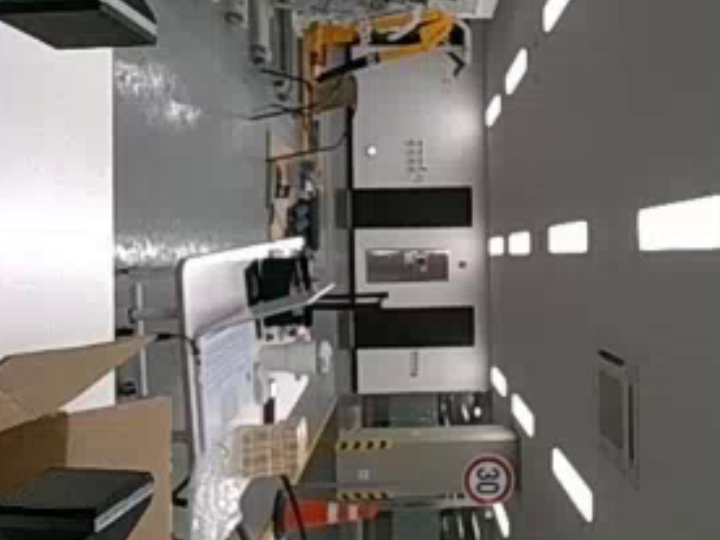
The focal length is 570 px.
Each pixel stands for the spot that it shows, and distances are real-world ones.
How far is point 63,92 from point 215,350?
29.47 inches

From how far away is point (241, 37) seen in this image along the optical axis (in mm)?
4010

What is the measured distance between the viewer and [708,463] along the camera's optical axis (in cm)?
280.6

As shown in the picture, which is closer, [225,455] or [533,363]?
[225,455]

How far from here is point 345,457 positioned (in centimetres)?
810.5

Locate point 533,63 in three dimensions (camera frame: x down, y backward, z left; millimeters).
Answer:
(-2485, -6524, -2088)

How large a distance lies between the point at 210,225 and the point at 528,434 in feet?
17.996

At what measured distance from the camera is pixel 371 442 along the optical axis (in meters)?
8.147

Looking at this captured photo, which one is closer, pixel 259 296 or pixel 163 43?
pixel 259 296

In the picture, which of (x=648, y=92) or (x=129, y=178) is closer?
(x=129, y=178)

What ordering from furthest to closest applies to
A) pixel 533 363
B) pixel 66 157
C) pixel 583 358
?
pixel 533 363 → pixel 583 358 → pixel 66 157

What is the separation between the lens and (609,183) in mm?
4203

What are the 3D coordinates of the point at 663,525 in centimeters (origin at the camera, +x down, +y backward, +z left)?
(162.6, -336.9, -192.1)

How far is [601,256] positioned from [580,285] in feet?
2.104

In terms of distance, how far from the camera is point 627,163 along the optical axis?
3840mm

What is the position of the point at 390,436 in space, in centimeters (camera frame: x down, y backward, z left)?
(242.2, -823.6, -46.0)

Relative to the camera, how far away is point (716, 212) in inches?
104.53

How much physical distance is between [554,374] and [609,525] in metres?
1.851

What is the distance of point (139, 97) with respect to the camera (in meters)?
2.587

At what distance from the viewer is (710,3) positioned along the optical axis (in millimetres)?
2679

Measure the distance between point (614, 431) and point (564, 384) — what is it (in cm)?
141.3

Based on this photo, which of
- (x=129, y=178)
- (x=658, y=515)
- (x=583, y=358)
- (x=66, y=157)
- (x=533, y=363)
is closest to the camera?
(x=66, y=157)

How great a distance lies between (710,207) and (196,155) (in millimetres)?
2751
